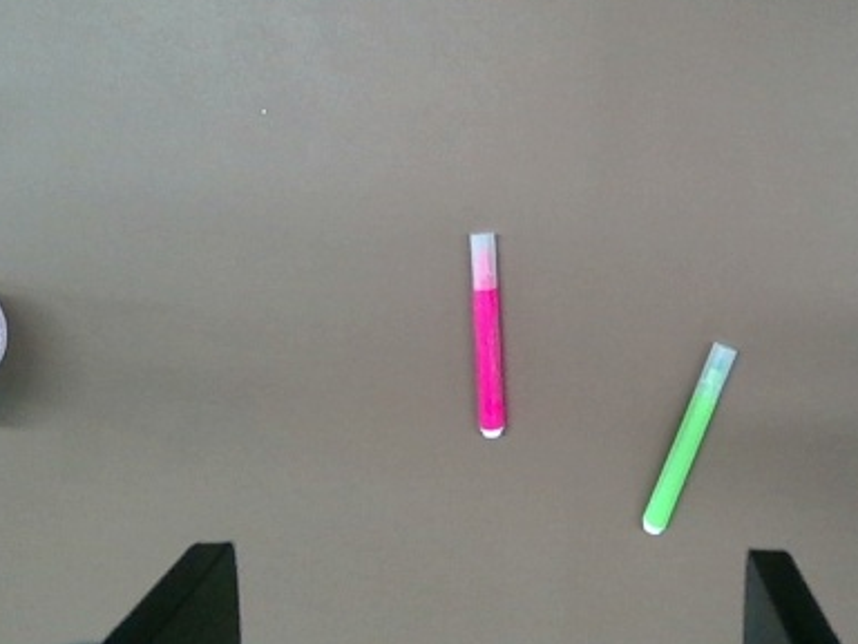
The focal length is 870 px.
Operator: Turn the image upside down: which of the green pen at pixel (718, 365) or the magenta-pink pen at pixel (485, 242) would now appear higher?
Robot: The green pen.
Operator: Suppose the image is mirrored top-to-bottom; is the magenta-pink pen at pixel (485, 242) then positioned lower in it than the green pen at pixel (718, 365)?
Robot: Yes.
